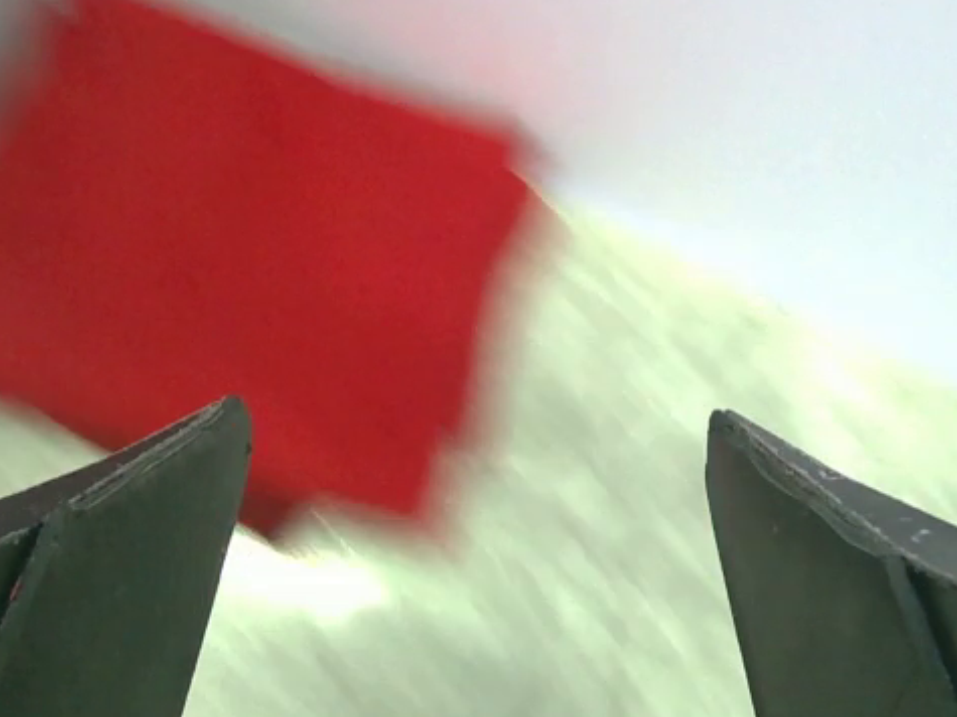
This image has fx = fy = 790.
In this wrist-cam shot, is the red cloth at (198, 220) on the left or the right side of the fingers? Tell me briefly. Left.
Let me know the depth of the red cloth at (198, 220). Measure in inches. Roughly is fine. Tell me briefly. 15 in or so.
